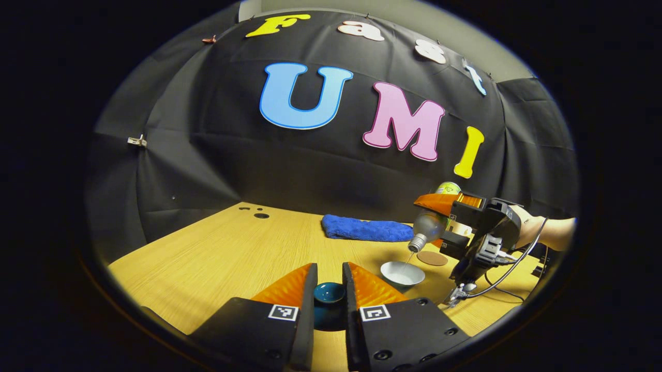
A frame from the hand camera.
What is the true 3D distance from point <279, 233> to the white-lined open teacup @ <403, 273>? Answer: approx 32.8 centimetres
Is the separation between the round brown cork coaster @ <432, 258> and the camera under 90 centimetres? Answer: yep
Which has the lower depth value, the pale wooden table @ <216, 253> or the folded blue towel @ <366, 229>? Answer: The pale wooden table is closer.
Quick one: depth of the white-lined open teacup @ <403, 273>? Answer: Close to 22.8 centimetres.
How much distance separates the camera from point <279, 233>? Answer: Somewhere near 42.5 centimetres.
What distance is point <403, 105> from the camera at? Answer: About 53.9 centimetres.
